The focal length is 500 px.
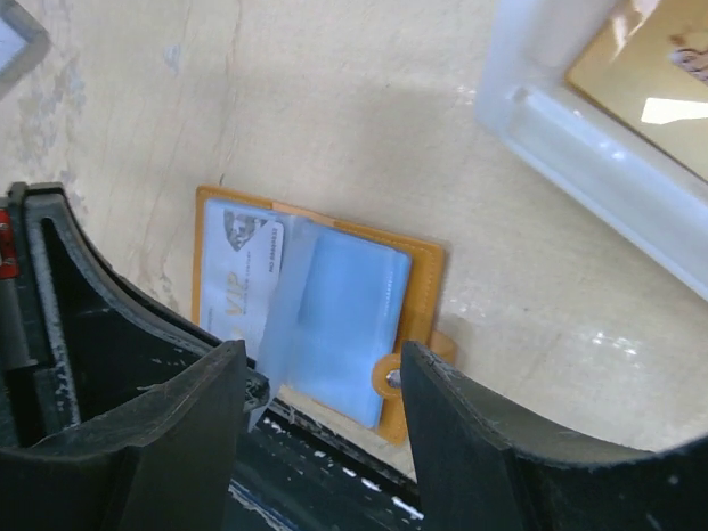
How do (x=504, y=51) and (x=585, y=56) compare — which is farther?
(x=585, y=56)

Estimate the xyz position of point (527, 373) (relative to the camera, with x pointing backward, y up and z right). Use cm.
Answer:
(-21.8, -4.7, 7.5)

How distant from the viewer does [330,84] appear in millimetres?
242

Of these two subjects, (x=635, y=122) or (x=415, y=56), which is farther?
(x=415, y=56)

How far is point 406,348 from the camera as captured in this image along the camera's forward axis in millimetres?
139

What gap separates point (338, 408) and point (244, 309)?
0.079m

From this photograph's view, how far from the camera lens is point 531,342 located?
0.702ft

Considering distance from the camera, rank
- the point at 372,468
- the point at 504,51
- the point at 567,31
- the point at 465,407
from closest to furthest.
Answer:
1. the point at 465,407
2. the point at 504,51
3. the point at 567,31
4. the point at 372,468

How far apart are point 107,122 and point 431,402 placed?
1.072ft

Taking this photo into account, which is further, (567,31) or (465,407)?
(567,31)

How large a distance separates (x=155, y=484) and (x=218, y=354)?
0.057 metres

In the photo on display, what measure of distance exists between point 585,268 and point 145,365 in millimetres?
171

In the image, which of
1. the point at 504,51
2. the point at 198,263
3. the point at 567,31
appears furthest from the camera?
the point at 198,263

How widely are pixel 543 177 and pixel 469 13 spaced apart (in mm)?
73

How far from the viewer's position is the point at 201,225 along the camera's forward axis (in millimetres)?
306

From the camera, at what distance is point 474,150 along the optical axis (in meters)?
0.212

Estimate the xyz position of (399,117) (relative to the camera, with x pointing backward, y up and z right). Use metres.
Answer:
(-0.227, 0.067, 0.020)

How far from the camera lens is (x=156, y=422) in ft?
0.263

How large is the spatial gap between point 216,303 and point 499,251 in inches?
6.75

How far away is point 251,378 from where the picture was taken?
209 mm

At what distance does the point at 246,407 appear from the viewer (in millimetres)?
204

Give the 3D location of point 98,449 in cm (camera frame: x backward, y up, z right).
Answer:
(-6.3, -2.4, -3.4)

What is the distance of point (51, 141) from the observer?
378mm
